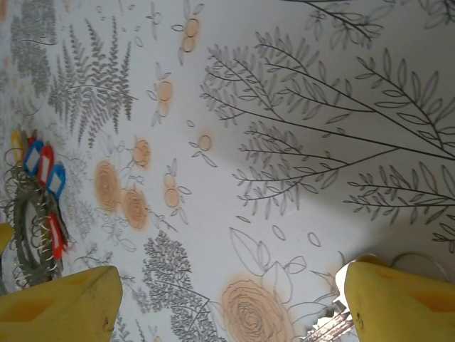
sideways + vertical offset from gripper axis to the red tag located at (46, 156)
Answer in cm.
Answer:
The in-plane displacement from the gripper axis to the red tag located at (46, 156) amounts to 19.3 cm to the left and 3.8 cm down.
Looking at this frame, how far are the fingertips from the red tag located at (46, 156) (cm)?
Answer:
About 28.2 cm from the red tag located at (46, 156).
